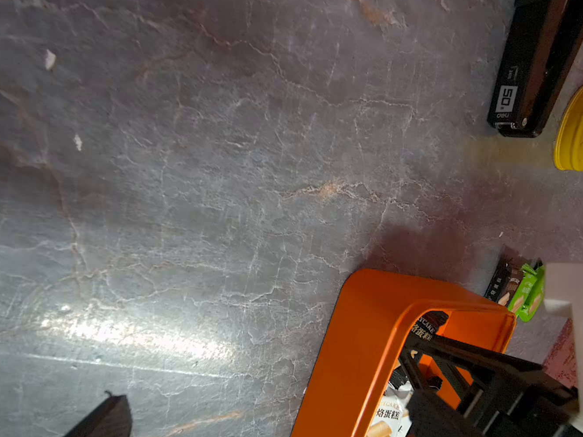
Q: wrist view, how much up or down to line the jaws with the black stapler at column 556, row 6?
A: Up 5.3 inches.
Q: is the orange storage box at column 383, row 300 left of the jaws
Answer yes or no.
A: No.
Q: Figure out whether the black stapler lies left or right of the hand.
A: Right.
Q: Can you tell how far the black stapler is from the camera?
A: 8.7 inches.
Q: Tell me how much farther the gripper must advance to line up with the orange storage box.
A: 4.2 inches.
